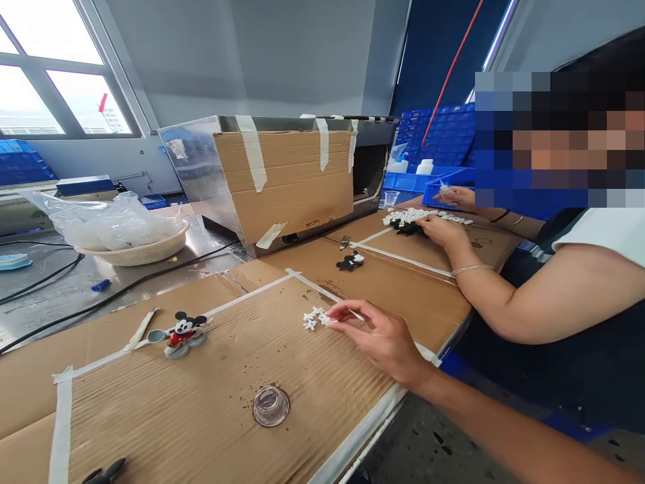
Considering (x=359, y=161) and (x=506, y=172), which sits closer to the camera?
(x=359, y=161)

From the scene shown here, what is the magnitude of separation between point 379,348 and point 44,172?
3.36m

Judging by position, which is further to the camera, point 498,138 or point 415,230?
point 498,138

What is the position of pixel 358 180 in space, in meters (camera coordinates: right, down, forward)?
(0.129, -0.310, 0.825)

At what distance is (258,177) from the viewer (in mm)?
406

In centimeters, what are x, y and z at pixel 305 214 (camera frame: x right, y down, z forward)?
(-4.8, -9.1, 52.3)

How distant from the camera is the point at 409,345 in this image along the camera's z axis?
0.24 m

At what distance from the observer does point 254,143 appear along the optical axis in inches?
14.46

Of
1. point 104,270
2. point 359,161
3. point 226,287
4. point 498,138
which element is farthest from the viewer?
point 498,138

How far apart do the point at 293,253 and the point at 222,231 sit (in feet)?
1.03

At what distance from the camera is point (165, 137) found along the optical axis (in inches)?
19.90

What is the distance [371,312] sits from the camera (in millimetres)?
252

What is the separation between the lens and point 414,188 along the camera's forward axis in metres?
1.11

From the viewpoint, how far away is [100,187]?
2.871 ft

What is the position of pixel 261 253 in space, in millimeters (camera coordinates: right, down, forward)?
(-163, 38, 533)

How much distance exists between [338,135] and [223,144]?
0.29 m

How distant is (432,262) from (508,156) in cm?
65.8

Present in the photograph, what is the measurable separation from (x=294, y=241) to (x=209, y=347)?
356 mm

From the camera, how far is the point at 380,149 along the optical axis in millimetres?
724

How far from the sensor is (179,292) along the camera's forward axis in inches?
15.95

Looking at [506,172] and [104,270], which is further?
[506,172]

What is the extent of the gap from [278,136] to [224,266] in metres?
0.40

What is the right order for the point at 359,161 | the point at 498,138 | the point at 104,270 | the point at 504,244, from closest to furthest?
the point at 104,270 → the point at 504,244 → the point at 359,161 → the point at 498,138
